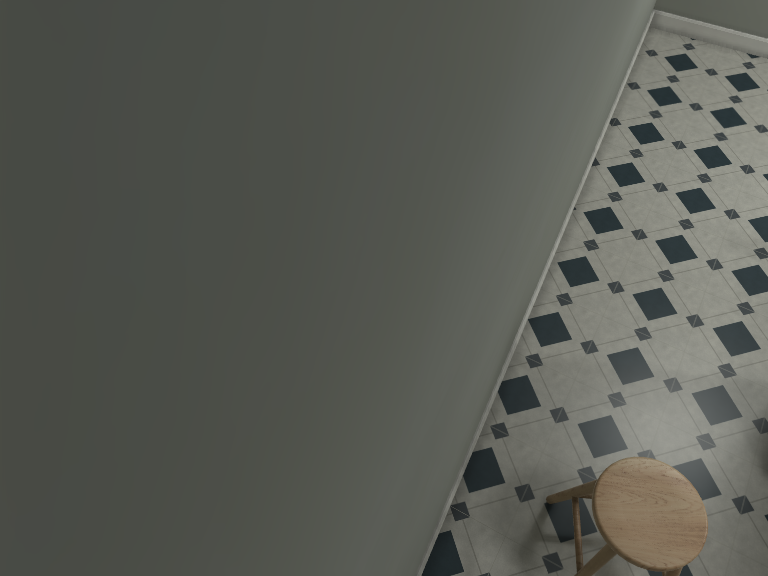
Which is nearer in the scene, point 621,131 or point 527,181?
point 527,181

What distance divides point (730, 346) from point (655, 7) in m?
2.08

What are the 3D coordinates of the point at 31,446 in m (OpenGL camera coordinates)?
(-0.063, -0.029, -0.120)

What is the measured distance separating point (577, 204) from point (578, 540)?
1.52m

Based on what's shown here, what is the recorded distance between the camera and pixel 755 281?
2.72m

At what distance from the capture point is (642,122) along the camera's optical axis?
3.26 meters

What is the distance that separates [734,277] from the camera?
2.73 metres

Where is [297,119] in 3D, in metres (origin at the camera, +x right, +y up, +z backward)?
(-0.022, 0.043, -0.170)

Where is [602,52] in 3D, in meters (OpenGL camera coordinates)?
(0.374, 0.404, -1.142)

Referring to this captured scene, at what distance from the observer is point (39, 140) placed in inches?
3.79

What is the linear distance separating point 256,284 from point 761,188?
3360 millimetres

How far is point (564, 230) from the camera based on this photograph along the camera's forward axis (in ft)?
9.31

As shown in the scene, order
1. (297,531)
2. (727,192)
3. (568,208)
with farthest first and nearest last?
1. (727,192)
2. (568,208)
3. (297,531)

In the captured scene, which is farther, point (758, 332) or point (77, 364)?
point (758, 332)

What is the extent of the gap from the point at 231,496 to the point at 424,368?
1.089 ft

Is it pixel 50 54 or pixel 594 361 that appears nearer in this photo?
pixel 50 54

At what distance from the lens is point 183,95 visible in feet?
0.40

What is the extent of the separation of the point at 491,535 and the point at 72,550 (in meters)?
2.14

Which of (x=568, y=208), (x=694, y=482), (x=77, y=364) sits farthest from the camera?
(x=568, y=208)

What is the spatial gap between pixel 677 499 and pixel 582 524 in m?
0.47

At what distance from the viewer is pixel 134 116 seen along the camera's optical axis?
0.11 metres

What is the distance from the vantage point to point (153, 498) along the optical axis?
17.3cm

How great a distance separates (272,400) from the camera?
0.758ft
